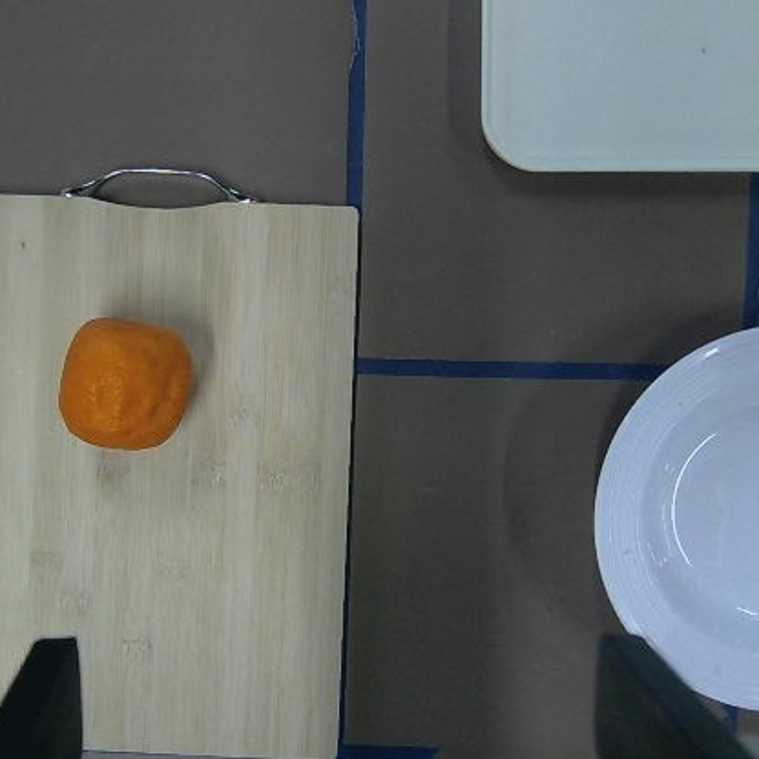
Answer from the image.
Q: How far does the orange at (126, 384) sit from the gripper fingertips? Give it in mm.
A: 297 millimetres.
